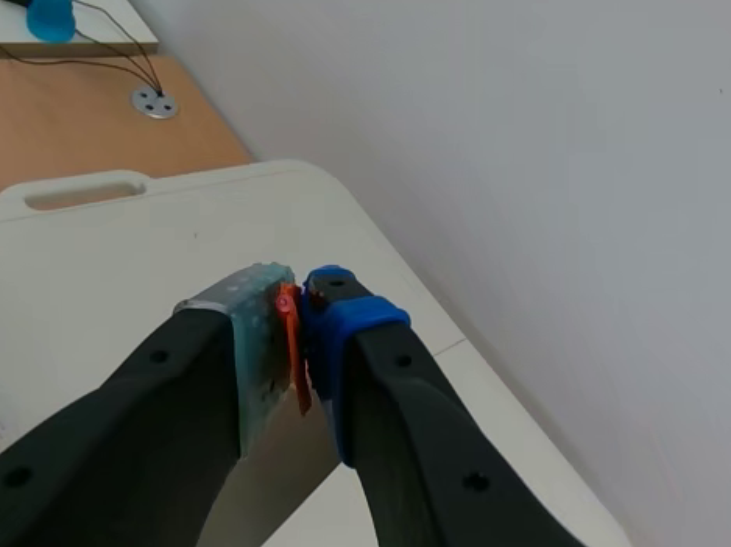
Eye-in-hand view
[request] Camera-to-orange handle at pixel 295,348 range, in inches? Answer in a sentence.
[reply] The camera sees the orange handle at pixel 295,348 at a depth of 4.9 inches.
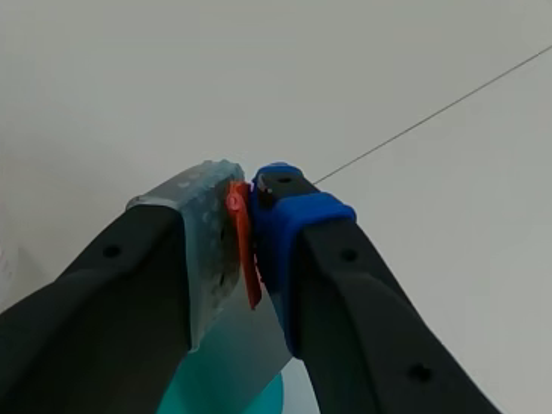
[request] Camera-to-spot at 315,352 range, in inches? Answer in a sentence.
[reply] The camera sees the spot at 315,352 at a depth of 3.8 inches.
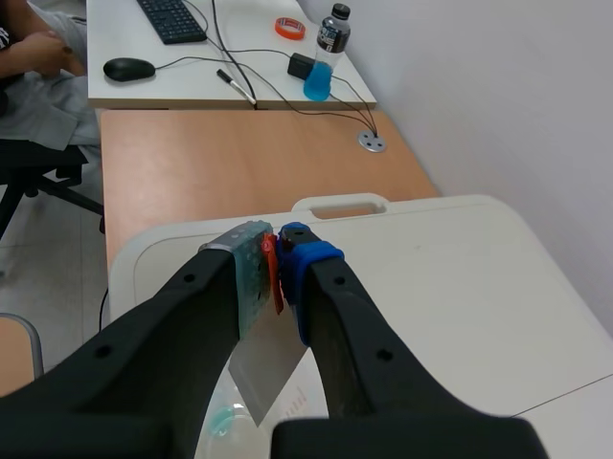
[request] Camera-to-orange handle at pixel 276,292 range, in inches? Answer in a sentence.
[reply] The camera sees the orange handle at pixel 276,292 at a depth of 5.0 inches.
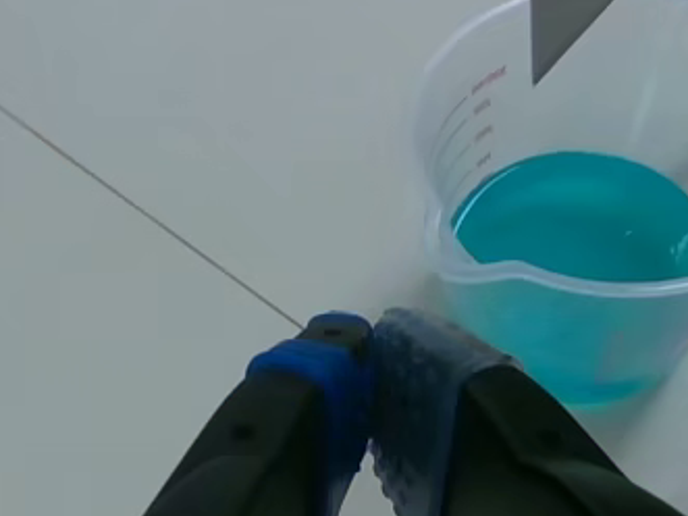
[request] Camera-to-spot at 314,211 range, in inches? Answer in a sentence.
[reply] The camera sees the spot at 314,211 at a depth of 11.7 inches.
